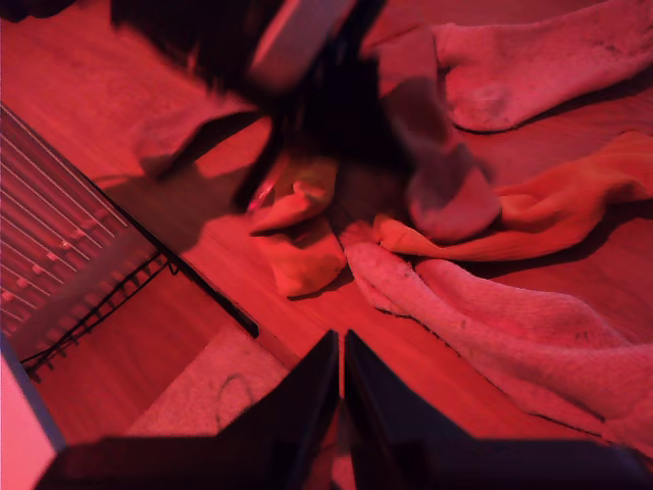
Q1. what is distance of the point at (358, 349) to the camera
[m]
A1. 0.115 meters.

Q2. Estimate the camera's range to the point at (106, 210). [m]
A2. 1.250 meters.

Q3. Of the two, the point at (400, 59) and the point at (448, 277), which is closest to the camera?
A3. The point at (448, 277).

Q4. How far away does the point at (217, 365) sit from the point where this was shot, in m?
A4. 1.182 meters.

